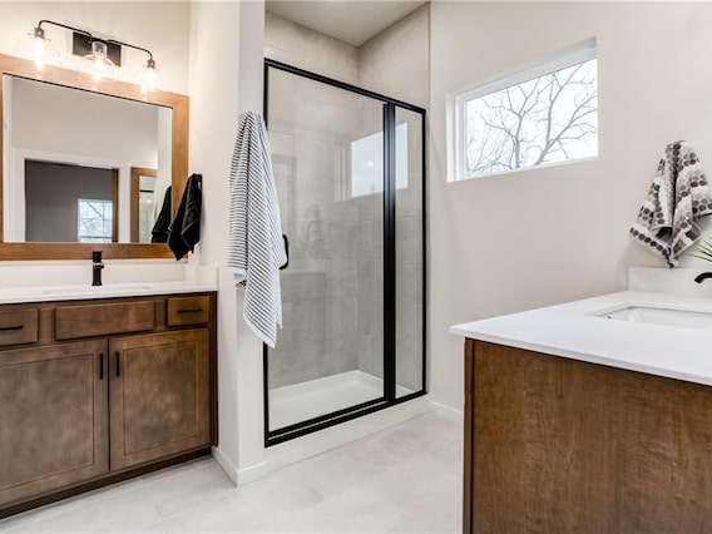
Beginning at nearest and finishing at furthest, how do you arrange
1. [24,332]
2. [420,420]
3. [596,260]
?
1. [24,332]
2. [596,260]
3. [420,420]

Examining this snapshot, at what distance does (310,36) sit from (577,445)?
3365 millimetres

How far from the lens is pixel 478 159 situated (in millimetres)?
2679

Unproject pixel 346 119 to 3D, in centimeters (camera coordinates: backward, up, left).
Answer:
(-301, 107, 7)

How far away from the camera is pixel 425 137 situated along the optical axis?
286 cm

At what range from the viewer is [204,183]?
90.3 inches

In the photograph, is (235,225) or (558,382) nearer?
(558,382)

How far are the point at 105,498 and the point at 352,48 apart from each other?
354cm

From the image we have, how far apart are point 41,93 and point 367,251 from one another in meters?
2.08

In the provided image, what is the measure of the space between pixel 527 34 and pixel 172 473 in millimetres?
2965

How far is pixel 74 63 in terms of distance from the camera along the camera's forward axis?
2263 millimetres

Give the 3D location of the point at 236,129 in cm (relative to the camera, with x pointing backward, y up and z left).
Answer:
(-191, 63, 55)

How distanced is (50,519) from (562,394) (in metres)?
2.02

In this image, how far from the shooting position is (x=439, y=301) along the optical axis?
9.16ft

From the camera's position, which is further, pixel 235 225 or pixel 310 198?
pixel 310 198

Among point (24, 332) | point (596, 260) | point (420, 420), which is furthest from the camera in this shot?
point (420, 420)

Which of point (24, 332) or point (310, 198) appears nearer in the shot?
point (24, 332)

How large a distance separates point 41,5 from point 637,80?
2988mm

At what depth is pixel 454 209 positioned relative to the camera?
2.68 m

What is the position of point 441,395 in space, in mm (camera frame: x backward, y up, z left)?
(-2761, -863, -579)

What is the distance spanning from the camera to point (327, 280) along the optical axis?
3151mm

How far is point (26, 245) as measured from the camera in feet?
7.08

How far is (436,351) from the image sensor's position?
9.25ft
